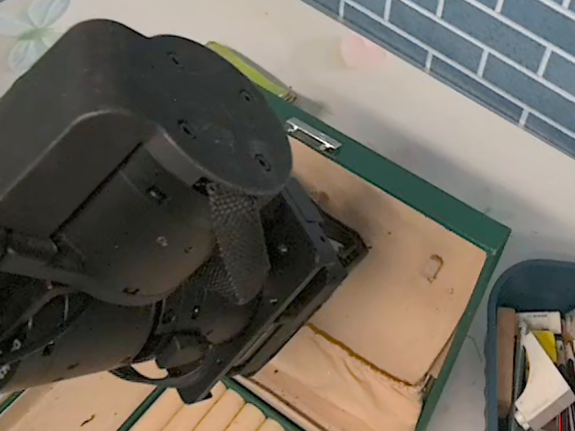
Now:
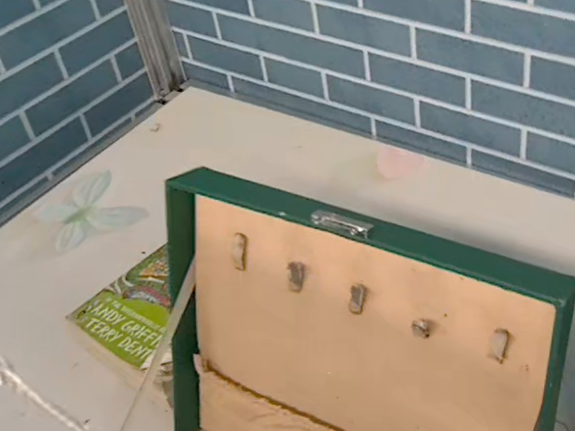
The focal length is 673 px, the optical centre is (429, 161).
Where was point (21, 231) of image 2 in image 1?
out of view
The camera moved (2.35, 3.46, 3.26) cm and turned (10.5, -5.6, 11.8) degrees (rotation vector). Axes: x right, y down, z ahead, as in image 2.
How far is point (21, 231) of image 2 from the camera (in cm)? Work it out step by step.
Match in image 1: out of view, so can't triangulate
Estimated depth ≈ 66.4 cm
